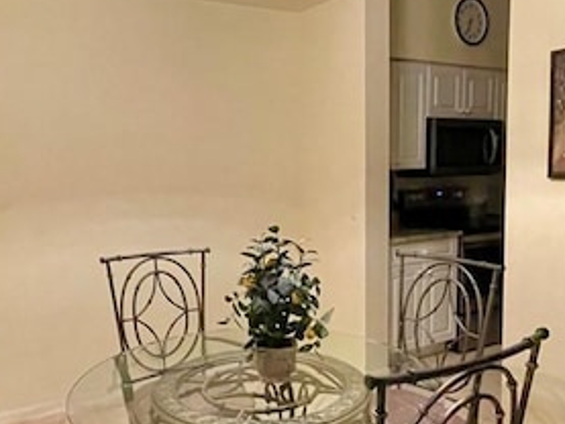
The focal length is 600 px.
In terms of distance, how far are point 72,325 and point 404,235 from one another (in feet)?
7.13

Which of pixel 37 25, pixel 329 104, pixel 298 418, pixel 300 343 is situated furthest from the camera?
pixel 329 104

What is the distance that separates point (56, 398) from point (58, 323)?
42 cm

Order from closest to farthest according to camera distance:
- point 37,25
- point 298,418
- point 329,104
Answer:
point 298,418 → point 37,25 → point 329,104

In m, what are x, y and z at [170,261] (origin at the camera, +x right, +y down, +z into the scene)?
(-0.60, 0.27, 3.19)

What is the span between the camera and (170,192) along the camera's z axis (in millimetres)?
3536

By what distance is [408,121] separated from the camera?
13.2ft

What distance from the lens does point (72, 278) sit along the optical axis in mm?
3261

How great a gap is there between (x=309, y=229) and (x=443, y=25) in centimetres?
165

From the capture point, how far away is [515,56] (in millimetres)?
2683

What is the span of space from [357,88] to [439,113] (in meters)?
0.89

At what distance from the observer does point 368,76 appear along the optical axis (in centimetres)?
351

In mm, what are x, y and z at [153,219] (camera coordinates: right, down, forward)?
(-756, 48, 3492)

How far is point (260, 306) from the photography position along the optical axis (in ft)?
5.78

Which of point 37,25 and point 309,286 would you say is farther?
point 37,25

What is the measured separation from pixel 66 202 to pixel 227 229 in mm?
984

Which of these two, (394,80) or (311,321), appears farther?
(394,80)

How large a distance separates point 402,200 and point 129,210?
1.80m

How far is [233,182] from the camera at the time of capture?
375 centimetres

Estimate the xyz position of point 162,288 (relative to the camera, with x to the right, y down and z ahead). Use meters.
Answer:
(-0.69, 0.44, 3.41)

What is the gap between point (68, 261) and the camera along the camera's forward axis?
10.7 ft

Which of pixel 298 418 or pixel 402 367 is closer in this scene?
pixel 298 418

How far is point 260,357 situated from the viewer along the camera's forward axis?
1830 millimetres
